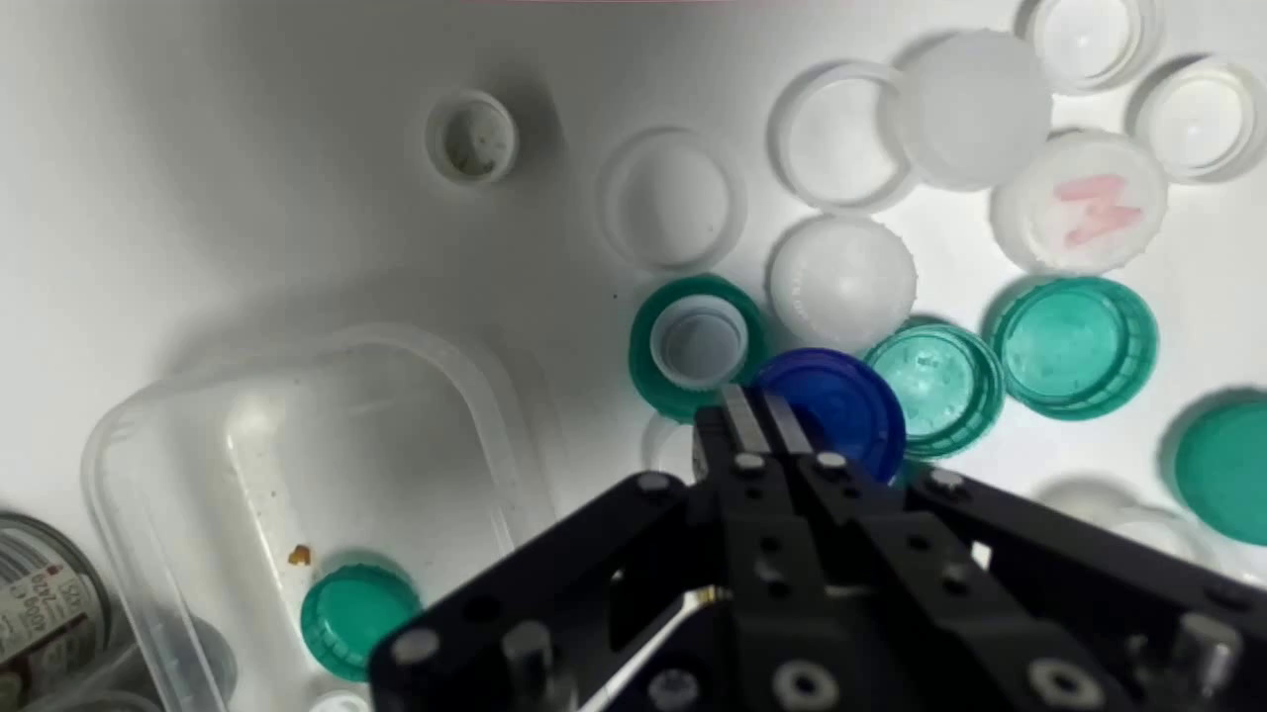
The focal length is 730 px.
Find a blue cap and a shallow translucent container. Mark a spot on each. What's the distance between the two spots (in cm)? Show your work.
Blue cap: pixel (828, 384), depth ≈ 17.1 cm
Shallow translucent container: pixel (341, 448), depth ≈ 24.0 cm
Offset in the image plane ≈ 14.5 cm
Depth offset = 24.0 - 17.1 = 6.9 cm
Distance = sqrt(offset in the image plane^2 + depth offset^2) = sqrt(14.5^2 + 6.9^2) = 16.1 cm
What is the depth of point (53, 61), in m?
0.227
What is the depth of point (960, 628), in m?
0.086
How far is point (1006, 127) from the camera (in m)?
0.201
